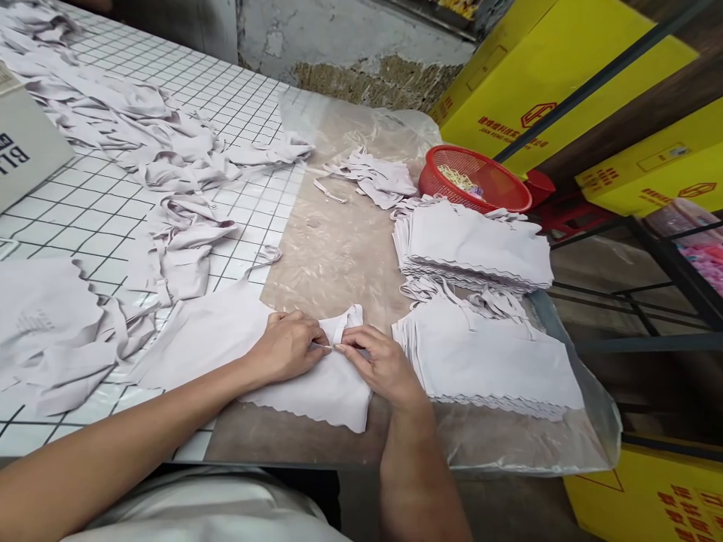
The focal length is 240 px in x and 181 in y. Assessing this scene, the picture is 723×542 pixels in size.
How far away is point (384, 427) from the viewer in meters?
0.32

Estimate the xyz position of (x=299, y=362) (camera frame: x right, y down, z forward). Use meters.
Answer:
(-0.071, 0.136, 0.259)

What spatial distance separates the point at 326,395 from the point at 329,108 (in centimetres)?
96.2

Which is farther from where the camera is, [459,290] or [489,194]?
[489,194]

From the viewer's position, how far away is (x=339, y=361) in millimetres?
339

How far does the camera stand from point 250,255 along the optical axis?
0.37 m

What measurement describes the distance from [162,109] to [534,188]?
2.19 meters

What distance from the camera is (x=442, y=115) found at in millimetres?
1409

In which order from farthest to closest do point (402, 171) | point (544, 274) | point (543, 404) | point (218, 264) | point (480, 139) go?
point (480, 139) → point (402, 171) → point (544, 274) → point (543, 404) → point (218, 264)

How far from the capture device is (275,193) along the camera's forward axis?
47.6 centimetres

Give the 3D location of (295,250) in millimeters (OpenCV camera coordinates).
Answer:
(-120, -47, 416)

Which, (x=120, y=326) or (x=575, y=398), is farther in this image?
(x=575, y=398)

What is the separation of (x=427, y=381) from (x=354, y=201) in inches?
19.09

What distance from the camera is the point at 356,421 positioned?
0.30 meters

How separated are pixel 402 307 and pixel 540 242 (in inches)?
14.48

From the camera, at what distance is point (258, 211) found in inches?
16.95

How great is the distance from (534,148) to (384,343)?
5.752 feet

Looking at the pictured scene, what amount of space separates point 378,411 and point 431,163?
0.66 m

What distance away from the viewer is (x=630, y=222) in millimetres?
1362

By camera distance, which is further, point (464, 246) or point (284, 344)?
point (464, 246)

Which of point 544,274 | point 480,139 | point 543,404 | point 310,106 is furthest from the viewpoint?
point 480,139

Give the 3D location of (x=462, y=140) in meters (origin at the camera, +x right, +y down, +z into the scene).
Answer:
(0.543, -0.965, 1.447)

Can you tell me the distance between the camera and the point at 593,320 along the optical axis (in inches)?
83.43
